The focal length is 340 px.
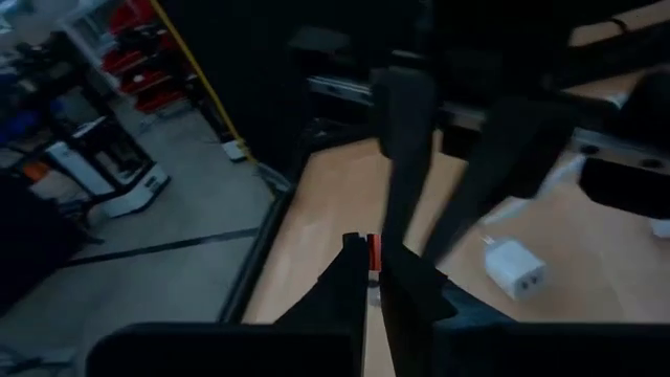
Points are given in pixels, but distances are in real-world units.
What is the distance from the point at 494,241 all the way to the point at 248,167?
8.732 ft

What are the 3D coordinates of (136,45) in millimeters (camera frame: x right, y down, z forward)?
(-1427, -1039, 2384)

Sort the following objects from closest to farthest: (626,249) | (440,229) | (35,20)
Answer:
(440,229) < (626,249) < (35,20)

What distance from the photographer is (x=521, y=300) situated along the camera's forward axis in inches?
10.74

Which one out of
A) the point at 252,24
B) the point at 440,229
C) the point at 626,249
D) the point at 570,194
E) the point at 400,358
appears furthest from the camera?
the point at 252,24

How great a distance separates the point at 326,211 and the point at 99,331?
2.13m

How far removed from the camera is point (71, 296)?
2.35 metres

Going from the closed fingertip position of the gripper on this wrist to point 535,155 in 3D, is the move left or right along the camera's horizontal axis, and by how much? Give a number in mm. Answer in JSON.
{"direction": "right", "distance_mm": 65}

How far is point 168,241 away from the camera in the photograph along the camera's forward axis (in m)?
2.42

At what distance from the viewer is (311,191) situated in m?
0.52

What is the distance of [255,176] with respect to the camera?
8.650ft

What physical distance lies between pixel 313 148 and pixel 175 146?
12.716 feet

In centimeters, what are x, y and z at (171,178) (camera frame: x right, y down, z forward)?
(-163.2, -12.9, 331.1)

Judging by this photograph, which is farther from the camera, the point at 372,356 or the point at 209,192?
the point at 209,192

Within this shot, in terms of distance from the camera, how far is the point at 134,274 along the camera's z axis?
2.26 meters

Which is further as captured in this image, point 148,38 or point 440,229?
point 148,38

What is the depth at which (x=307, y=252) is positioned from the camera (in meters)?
0.41

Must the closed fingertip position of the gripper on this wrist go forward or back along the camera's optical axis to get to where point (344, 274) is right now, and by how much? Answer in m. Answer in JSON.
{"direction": "back", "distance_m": 0.034}

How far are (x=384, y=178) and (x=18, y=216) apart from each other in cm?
327.9

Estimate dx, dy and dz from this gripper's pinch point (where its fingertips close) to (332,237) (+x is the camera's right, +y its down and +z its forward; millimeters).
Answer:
(-16, 37, 310)

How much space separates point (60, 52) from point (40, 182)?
1.67 meters

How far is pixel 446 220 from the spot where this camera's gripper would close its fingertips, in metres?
0.04

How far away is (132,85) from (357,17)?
3675 mm

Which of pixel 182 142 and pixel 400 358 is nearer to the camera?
pixel 400 358

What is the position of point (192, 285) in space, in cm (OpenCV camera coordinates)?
(-83.2, 53.6, 193.0)

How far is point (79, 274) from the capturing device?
254.5 cm

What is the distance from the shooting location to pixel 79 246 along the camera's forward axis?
9.479 feet
